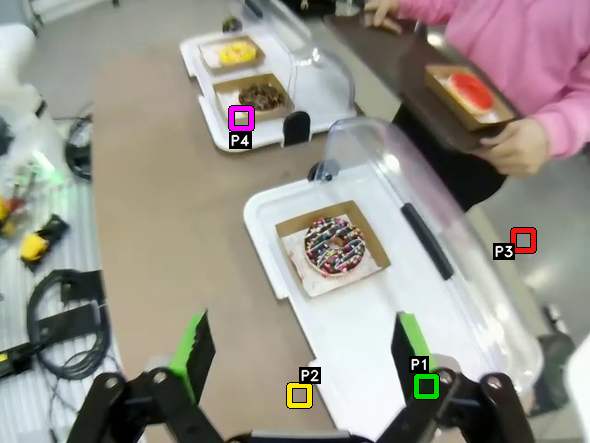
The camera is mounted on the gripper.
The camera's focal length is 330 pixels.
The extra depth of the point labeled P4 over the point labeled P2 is 7.8 inches.
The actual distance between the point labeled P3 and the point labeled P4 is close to 74.4 inches.
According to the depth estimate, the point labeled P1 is 3.4 inches from the camera.
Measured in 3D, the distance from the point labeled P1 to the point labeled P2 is 15.2 inches.
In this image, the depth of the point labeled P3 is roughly 67.9 inches.
